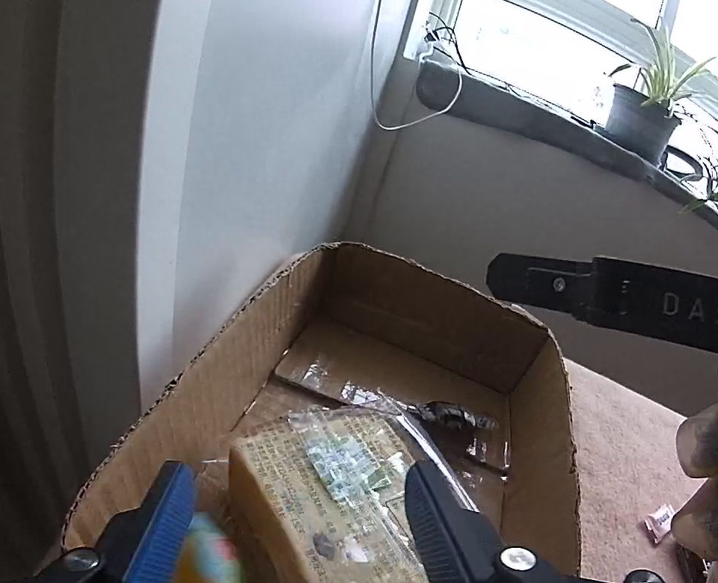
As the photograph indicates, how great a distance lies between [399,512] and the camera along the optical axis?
0.17m

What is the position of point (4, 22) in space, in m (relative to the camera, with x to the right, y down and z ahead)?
(-0.126, -0.109, 0.113)

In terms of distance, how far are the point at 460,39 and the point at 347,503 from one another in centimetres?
150.6

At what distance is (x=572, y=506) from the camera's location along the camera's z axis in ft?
0.55

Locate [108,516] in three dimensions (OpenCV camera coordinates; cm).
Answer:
(-8.3, 7.4, 12.4)

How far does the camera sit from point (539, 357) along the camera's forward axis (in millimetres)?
291

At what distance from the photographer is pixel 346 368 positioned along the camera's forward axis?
0.29 metres

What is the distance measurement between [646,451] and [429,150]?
1.890 ft

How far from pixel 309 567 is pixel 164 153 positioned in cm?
15.5

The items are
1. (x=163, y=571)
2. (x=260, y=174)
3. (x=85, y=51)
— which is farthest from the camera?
(x=260, y=174)

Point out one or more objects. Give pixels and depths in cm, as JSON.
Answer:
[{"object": "yellow candy", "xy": [208, 565], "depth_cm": 14.1}]

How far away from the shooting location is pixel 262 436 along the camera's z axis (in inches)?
7.37

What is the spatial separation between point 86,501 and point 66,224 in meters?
0.10

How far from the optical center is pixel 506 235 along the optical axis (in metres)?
0.78

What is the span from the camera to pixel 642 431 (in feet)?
1.12

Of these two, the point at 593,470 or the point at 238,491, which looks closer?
the point at 238,491

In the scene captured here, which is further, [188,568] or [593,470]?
[593,470]

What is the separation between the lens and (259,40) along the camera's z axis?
205 millimetres
